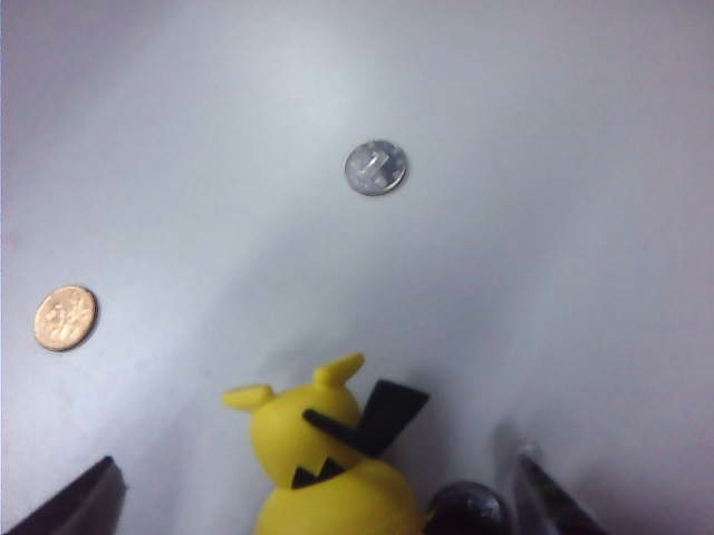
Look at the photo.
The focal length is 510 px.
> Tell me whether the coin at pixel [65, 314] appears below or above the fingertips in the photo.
above
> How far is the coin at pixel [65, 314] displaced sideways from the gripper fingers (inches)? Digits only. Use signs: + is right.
-3.2
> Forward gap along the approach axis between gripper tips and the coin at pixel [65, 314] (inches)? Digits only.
2.4
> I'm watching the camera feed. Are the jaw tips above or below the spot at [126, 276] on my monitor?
below
